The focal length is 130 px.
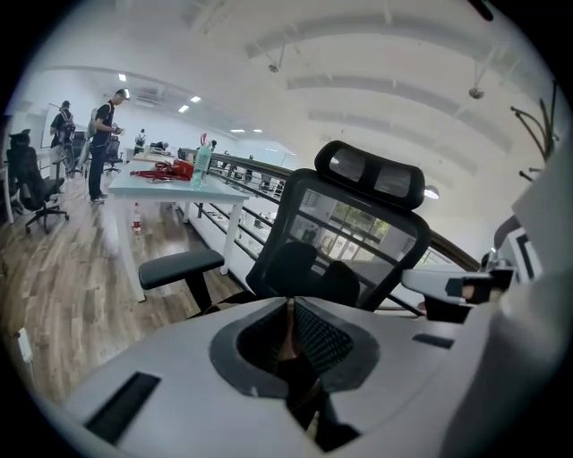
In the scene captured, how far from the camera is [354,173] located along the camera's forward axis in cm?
40.8

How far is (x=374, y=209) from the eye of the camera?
1.239 ft

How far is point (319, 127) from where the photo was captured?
4.038 metres

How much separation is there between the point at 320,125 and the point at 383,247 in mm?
5155

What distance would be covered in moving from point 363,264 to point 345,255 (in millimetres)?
64

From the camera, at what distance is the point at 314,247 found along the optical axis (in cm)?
43.5

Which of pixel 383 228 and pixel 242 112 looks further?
pixel 242 112

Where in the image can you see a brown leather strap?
[287,340]

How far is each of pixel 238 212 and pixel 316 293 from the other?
0.775 metres

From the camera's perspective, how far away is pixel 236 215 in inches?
37.34

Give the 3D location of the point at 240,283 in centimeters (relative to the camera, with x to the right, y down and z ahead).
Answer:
(-41.7, 47.8, 108.2)

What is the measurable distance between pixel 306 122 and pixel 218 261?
17.916ft

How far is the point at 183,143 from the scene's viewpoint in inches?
118.06

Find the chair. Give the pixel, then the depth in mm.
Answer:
(358, 215), 397 mm

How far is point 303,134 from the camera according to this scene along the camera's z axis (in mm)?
4330

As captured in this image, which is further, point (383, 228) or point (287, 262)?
point (287, 262)

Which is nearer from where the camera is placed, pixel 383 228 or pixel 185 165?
pixel 383 228

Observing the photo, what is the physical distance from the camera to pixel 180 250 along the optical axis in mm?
1181

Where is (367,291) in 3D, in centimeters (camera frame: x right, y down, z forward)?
(24.0, 19.2, 35.3)
